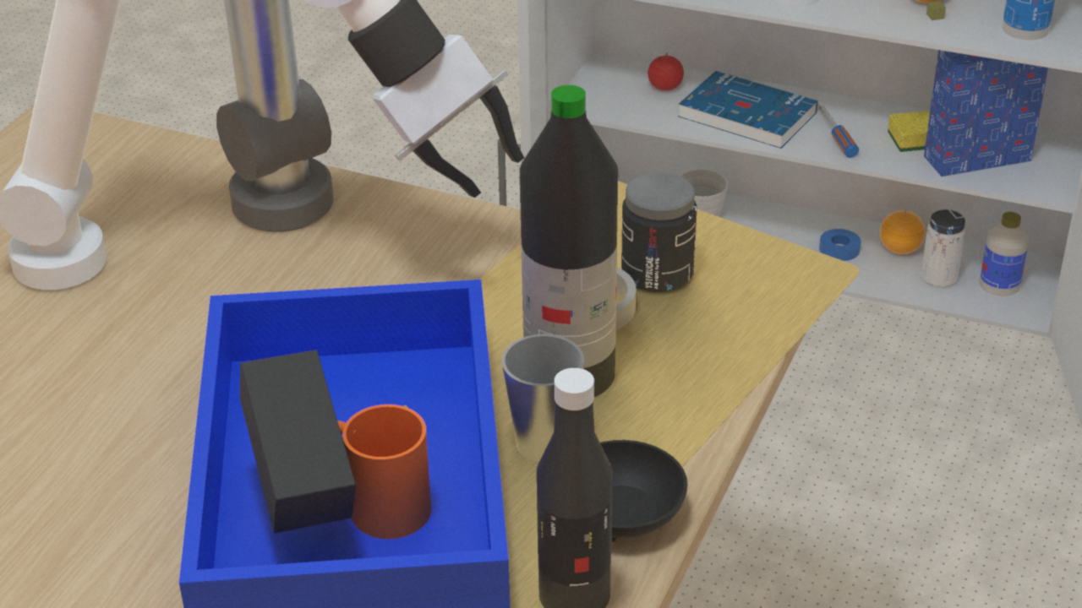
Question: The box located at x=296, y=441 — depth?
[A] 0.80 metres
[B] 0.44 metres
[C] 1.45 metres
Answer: [C]

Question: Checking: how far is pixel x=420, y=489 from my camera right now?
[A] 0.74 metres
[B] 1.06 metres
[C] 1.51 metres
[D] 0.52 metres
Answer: [C]

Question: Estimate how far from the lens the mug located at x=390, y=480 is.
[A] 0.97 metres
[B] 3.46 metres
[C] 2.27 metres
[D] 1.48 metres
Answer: [D]

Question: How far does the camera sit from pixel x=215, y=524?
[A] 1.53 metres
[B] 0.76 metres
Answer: [A]

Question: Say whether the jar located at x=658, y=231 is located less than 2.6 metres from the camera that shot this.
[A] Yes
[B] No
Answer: [A]

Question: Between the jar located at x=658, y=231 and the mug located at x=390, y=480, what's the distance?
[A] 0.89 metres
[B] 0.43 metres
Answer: [B]

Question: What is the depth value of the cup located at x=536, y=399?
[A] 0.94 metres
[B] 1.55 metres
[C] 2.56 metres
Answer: [B]

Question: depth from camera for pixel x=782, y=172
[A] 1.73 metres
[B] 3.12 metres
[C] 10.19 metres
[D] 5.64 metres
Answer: [B]

